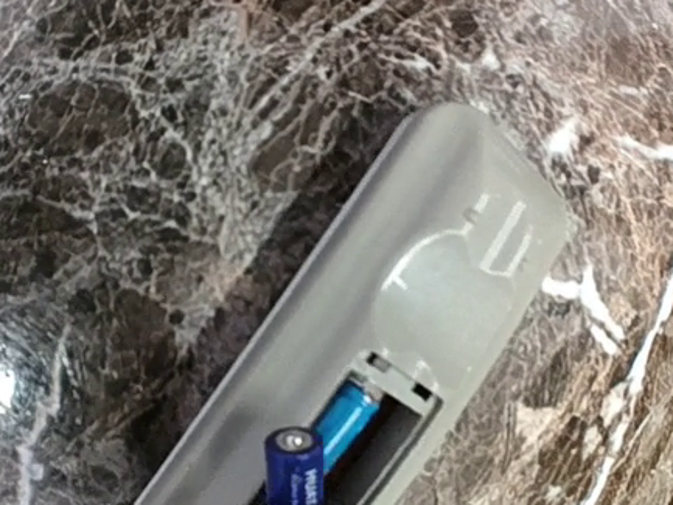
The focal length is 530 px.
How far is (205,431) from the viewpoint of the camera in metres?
0.099

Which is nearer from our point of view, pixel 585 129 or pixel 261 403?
pixel 261 403

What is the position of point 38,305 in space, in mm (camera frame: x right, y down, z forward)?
(-63, 12, 100)

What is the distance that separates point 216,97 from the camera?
0.357 feet

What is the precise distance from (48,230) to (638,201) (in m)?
0.163

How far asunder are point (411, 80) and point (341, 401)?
0.075 metres

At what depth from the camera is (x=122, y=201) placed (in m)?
0.104

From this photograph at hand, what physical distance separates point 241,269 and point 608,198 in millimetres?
108

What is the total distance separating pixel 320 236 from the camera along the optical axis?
0.388 ft

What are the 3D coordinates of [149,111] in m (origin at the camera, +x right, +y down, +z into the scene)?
(-0.039, -0.030, 0.105)

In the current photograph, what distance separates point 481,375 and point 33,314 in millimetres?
97

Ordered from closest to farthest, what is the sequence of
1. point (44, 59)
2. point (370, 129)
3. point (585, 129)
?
point (44, 59) < point (370, 129) < point (585, 129)

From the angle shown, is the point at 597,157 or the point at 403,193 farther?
the point at 597,157

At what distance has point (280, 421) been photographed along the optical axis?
0.099m

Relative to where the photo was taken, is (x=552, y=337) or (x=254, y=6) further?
(x=552, y=337)

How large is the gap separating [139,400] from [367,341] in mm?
52

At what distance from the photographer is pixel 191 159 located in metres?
0.108

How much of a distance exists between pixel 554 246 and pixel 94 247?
0.100 meters

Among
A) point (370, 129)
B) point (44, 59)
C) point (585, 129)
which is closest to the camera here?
point (44, 59)

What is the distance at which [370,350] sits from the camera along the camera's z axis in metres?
0.101

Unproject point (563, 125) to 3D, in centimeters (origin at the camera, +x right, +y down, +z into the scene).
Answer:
(6.4, -3.5, 13.7)

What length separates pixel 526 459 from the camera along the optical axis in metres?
0.143

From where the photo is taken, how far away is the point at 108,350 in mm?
106
